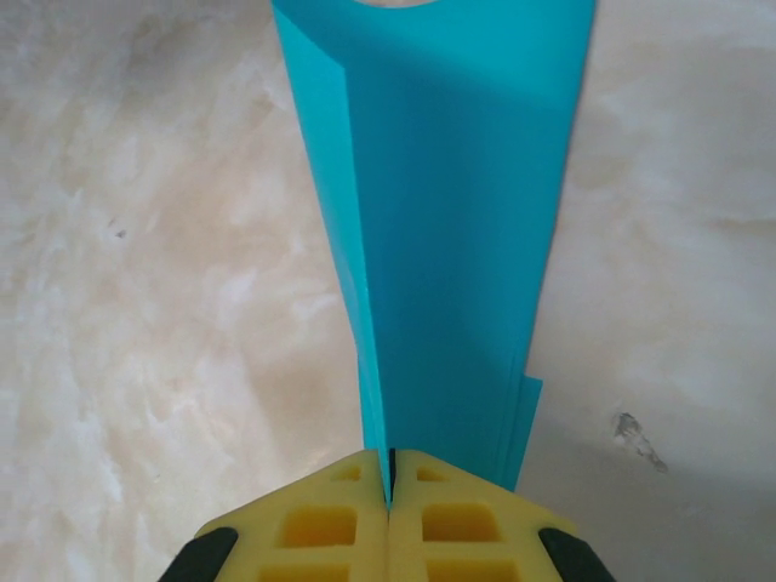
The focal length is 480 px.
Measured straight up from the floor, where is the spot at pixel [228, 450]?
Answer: 0.000 meters
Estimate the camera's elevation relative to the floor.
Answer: 0.102 meters
